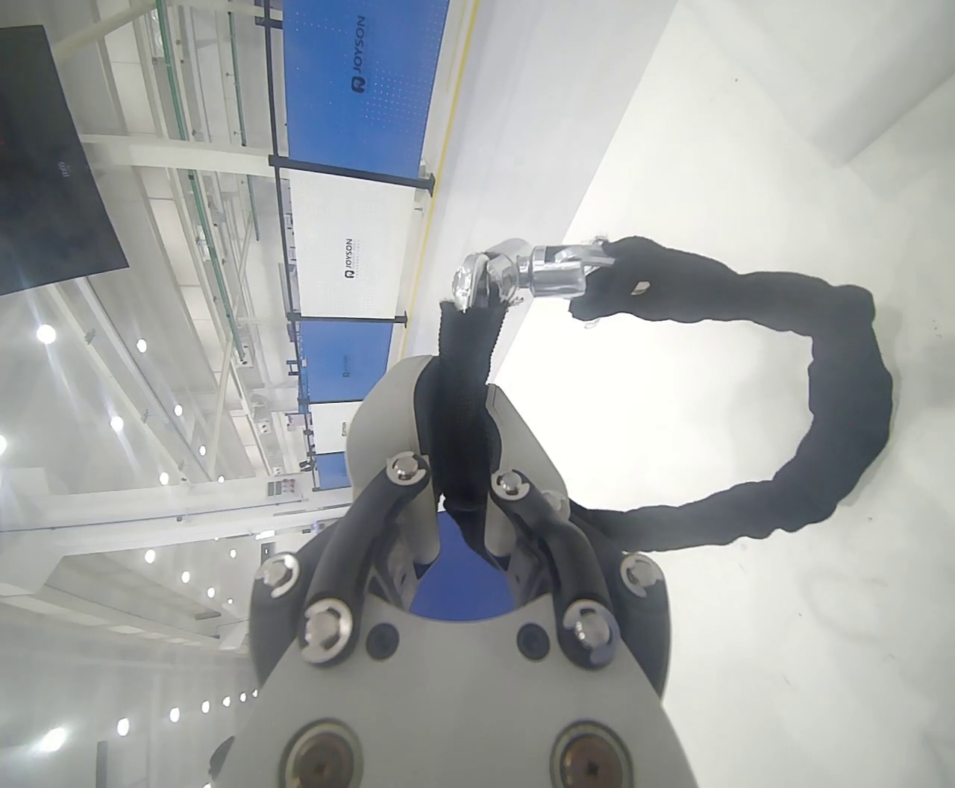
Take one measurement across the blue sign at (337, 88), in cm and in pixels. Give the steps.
Real size ~ 100.4 cm
Endpoints: (286, 88), (431, 88)
Size in the image = 431 - 286 = 145 px
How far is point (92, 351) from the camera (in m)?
3.67
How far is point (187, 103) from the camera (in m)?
3.28
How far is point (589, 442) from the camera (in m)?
0.40
